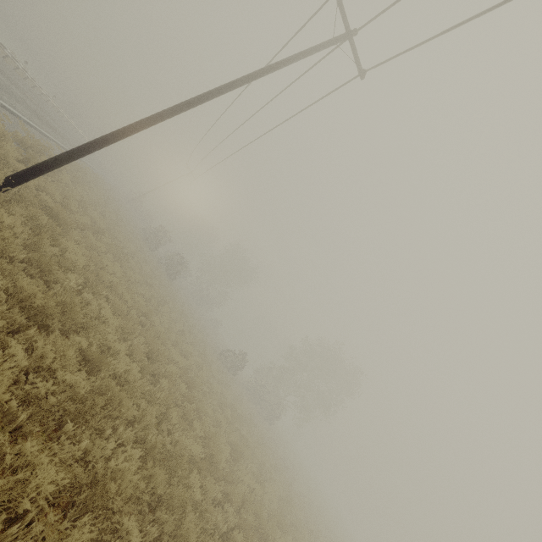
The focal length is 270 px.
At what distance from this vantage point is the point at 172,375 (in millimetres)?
9164

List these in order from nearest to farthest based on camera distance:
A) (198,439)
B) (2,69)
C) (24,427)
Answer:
1. (24,427)
2. (198,439)
3. (2,69)

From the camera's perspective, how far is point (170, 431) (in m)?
7.63

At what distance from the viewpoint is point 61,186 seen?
42.8 ft

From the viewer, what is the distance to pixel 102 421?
4684 millimetres

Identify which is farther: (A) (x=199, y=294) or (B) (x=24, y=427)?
(A) (x=199, y=294)

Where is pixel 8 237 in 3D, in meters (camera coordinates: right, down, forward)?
(-5.04, -0.64, 5.19)

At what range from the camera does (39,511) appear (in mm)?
3164

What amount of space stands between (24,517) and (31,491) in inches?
10.5

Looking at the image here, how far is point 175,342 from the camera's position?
13.7 meters

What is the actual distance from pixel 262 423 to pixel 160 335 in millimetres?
20644

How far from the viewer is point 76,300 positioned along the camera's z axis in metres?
6.19

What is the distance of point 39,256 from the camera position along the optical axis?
612 cm

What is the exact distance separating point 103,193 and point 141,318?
19.2m

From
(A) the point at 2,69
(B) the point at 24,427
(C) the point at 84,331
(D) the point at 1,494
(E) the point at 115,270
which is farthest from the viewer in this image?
(A) the point at 2,69

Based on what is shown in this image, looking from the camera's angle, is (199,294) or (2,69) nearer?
(2,69)

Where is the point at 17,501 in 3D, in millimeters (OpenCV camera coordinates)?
(-2601, 2367, 2779)

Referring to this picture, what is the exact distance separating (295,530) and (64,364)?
13.7m
